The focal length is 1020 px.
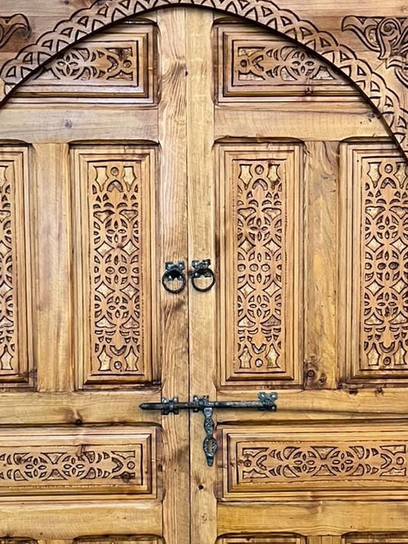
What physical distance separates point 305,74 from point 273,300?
0.51 m

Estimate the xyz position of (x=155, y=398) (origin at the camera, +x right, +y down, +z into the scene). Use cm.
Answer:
(-11, 29, 232)

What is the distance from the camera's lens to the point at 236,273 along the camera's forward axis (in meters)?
2.33

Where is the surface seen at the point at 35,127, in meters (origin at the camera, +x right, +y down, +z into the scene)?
(-0.37, -0.32, 2.30)

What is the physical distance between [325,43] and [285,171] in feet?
0.94

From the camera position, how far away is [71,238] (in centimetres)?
232

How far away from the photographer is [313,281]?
2338 millimetres

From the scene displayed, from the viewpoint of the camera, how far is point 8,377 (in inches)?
90.8

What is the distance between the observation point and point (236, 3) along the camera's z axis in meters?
2.29

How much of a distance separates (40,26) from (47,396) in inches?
31.9

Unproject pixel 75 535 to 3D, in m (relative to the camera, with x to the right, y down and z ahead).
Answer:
(-0.30, 0.61, 2.31)

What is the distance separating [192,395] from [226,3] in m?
0.86

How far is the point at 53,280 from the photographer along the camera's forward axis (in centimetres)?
232

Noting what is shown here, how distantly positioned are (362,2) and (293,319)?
2.32ft

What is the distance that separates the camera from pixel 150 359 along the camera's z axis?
232 cm

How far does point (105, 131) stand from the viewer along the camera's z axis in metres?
2.31

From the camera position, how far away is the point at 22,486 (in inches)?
90.8

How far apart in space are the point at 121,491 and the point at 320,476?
46cm
